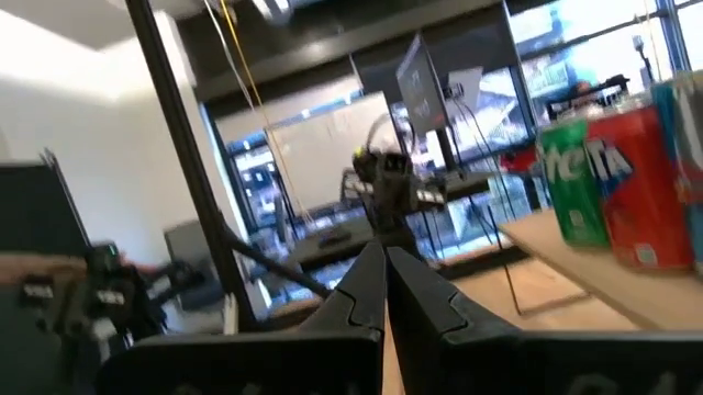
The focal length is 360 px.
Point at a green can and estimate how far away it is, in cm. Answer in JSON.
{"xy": [569, 177], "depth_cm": 31.9}
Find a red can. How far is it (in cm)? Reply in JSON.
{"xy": [631, 164], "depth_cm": 24.4}
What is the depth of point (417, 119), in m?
1.446
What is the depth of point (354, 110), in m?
3.433
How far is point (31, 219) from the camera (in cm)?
202.0
